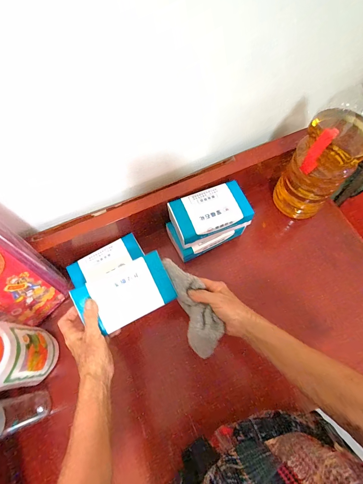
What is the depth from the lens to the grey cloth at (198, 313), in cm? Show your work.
Edge pixels: (169, 259), (202, 358)
True size parallel to the image plane: about 17.6 cm
Size in pixels = sqrt((202 - 169)^2 + (358 - 259)^2) = 104 px
Focal length: about 270 px
Distance = focal length * true size / size in pixels = 270 * 17.6 / 104 = 45.7 cm
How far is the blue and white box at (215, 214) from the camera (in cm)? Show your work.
Edge pixels: (173, 226), (247, 200)
True size parallel to the image plane: about 16.6 cm
Size in pixels = sqrt((247 - 173)^2 + (226 - 200)^2) = 78 px
Distance = focal length * true size / size in pixels = 270 * 16.6 / 78 = 57.5 cm
